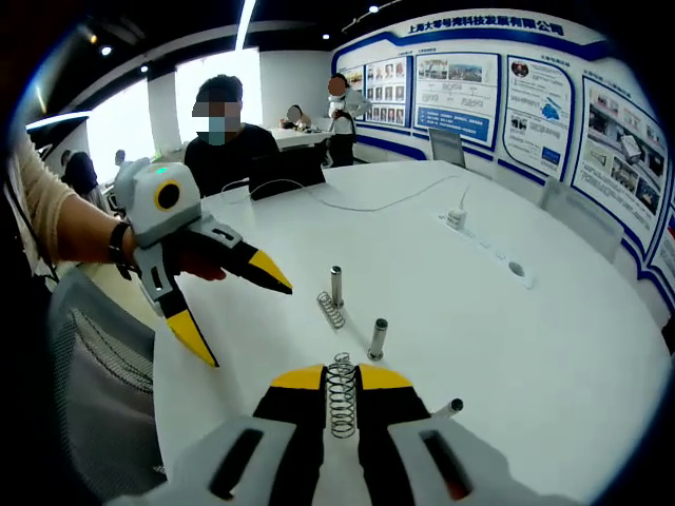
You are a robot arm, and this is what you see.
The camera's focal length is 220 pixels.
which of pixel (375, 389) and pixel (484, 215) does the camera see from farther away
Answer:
Pixel (484, 215)
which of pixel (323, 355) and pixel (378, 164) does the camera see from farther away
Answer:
Pixel (378, 164)
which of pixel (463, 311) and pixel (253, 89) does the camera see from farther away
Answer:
Pixel (253, 89)
